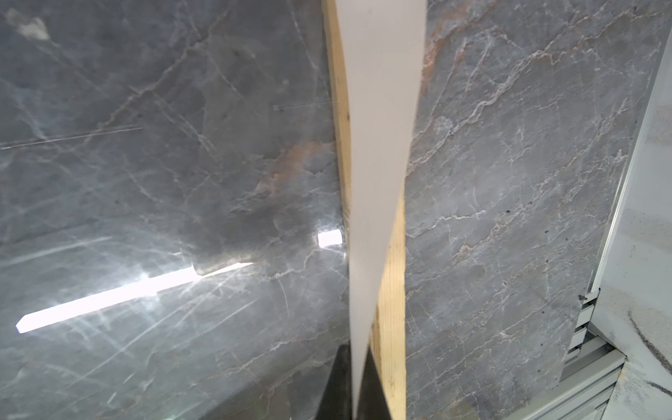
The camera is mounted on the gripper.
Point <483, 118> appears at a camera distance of 12.8 centimeters.
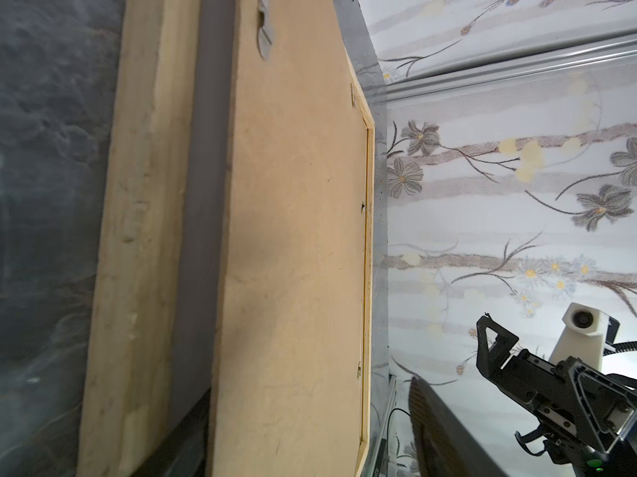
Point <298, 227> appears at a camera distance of 13.8 centimeters.
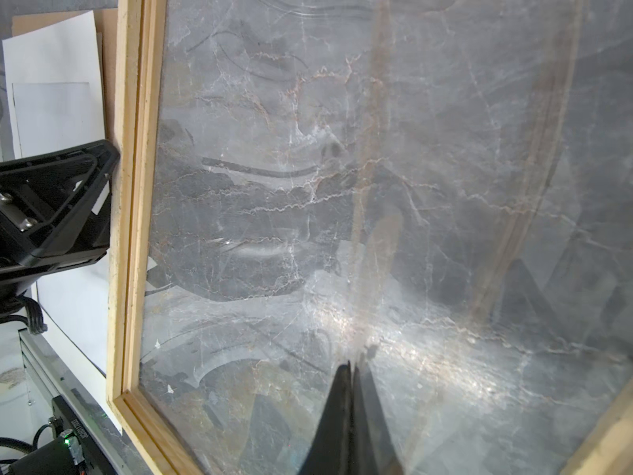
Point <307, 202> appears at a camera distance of 14.6 centimeters.
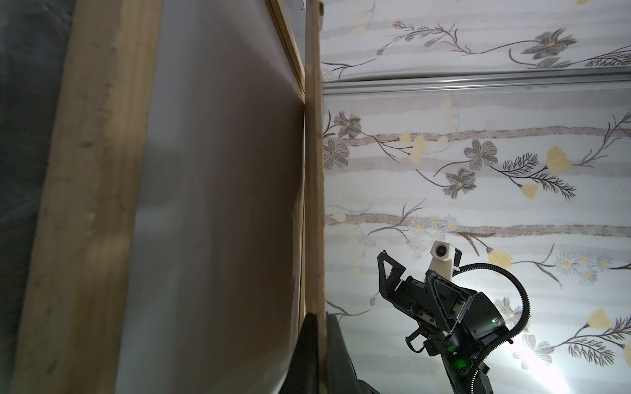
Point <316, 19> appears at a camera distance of 8.4 centimeters.
